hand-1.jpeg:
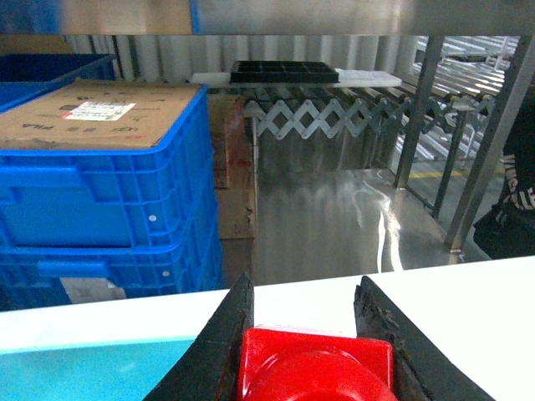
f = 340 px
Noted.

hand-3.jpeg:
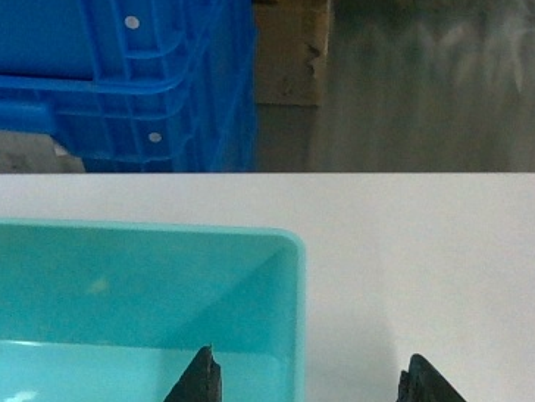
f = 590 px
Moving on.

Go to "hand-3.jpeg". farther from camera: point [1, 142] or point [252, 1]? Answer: point [252, 1]
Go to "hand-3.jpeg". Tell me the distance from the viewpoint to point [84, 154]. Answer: 0.534 m
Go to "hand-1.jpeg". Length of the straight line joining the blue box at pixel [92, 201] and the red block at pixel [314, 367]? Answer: 0.469 m
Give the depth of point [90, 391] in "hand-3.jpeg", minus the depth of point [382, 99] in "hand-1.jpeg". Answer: -1.090 m
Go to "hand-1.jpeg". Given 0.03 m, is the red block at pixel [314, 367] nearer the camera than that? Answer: nope
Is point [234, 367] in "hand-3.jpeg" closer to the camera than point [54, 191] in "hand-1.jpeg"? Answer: yep
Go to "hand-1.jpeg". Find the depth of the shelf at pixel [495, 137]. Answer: 0.864 m
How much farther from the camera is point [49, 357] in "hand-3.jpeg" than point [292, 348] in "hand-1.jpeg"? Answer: 0.273 m
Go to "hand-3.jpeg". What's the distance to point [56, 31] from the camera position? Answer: 0.456 m
